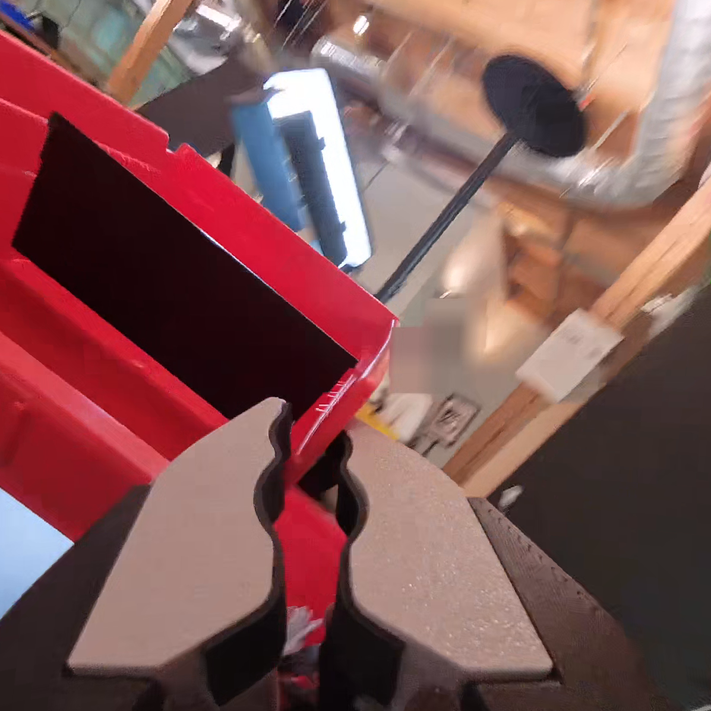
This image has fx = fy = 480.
Between the spot at (35, 365) and the spot at (441, 652), the lens is nearest to the spot at (441, 652).
Between the spot at (419, 35) and the spot at (231, 515), the lens is nearest to the spot at (231, 515).
Between the spot at (34, 346) and the spot at (0, 19), the lens is nearest to the spot at (34, 346).
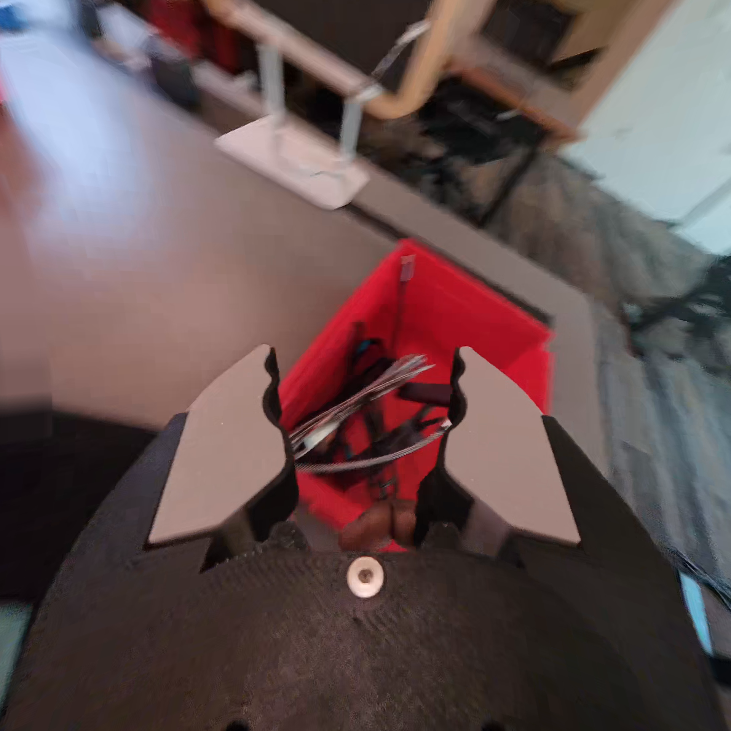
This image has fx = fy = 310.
Between the spot at (329, 48) and the spot at (37, 476), the lens is nearest to the spot at (37, 476).
Between the spot at (588, 39) and the spot at (727, 600), the lens is nearest to the spot at (727, 600).
Between the spot at (648, 718) and the spot at (270, 52), the lens is nearest to the spot at (648, 718).
